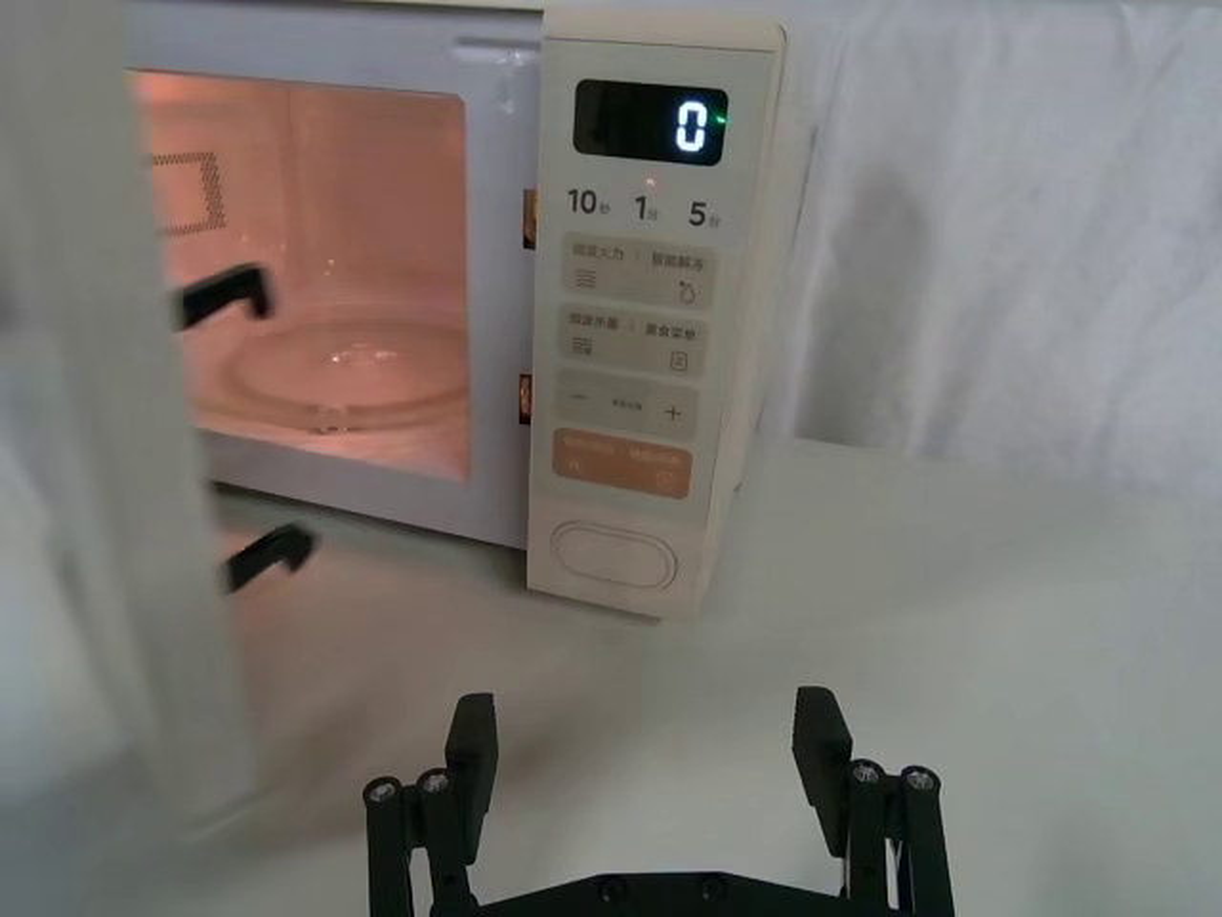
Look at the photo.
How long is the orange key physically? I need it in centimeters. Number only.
5.9
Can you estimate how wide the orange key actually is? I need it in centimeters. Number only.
2.3
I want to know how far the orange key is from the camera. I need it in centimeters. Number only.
31.3
